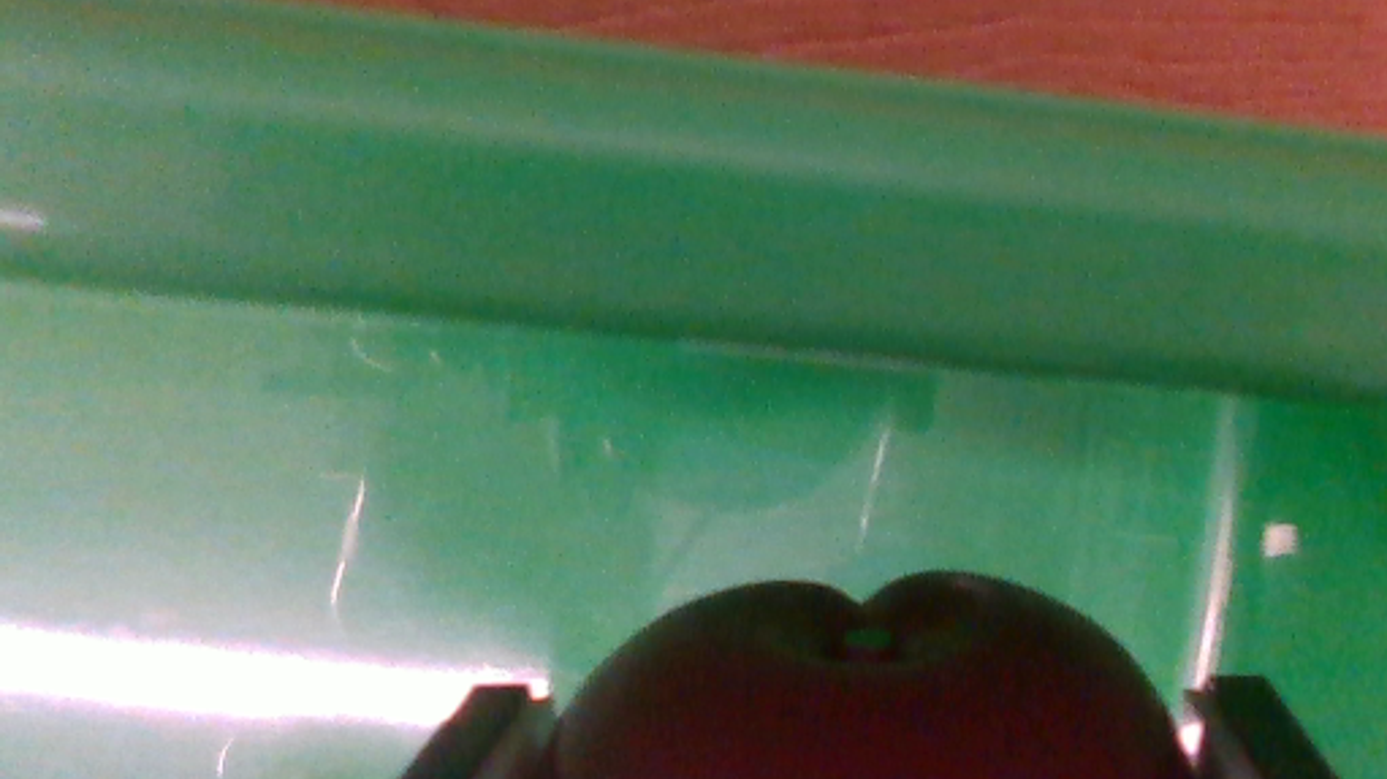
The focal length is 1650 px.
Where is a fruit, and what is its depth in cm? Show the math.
Position in the image: (962, 679)
Edges: (590, 679), (1146, 679)
Size in the image = 1146 - 590 = 556 px
Real size ~ 4.4 cm
Distance from the camera = focal length * real size / size in the image = 1650 * 4.4 / 556 = 13.1 cm
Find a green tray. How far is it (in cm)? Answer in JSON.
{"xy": [438, 351], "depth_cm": 19.9}
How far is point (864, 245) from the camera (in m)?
0.08
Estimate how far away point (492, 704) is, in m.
0.14
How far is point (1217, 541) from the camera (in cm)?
21.6
